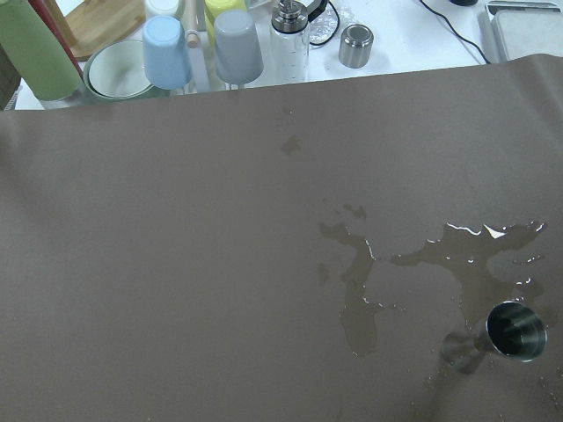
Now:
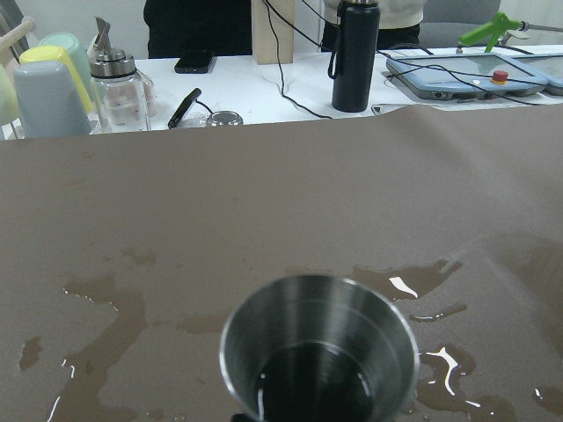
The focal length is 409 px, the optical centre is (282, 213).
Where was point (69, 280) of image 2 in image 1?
[320, 226]
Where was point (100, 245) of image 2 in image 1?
[328, 200]
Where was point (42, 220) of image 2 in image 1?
[282, 176]
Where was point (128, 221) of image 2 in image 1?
[338, 181]
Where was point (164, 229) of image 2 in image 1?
[363, 189]
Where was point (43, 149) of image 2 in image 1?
[248, 102]
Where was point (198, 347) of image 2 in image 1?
[406, 275]
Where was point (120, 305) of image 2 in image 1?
[356, 246]
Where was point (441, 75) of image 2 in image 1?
out of view
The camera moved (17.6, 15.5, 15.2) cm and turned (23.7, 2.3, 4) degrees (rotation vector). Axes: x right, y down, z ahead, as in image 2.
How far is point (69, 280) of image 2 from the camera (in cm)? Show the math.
Match in image 1: (320, 226)
Lens distortion: small
With the camera's turn undone = (320, 226) rotated by (-23.7, -2.3, -4) degrees = (314, 405)
Parallax in x = 314 − 69 = 245 px
Pixels from centre = 314 − 282 = 32 px
Depth = (focal length × move right − pixels from centre × move ahead) ÷ parallax = (409 × 17.6 − 32 × 15.2) ÷ 245 = (7198.4 − 486.4) ÷ 245 = 6712 ÷ 245 = 27.4 cm
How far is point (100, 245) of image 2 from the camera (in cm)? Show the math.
Match in image 1: (328, 200)
Lens distortion: small
With the camera's turn undone = (328, 200) rotated by (-23.7, -2.3, -4) degrees = (319, 374)
Parallax in x = 319 − 100 = 219 px
Pixels from centre = 319 − 282 = 37 px
Depth = (focal length × move right − pixels from centre × move ahead) ÷ parallax = (409 × 17.6 − 37 × 15.2) ÷ 219 = (7198.4 − 562.4) ÷ 219 = 6636 ÷ 219 = 30.3 cm
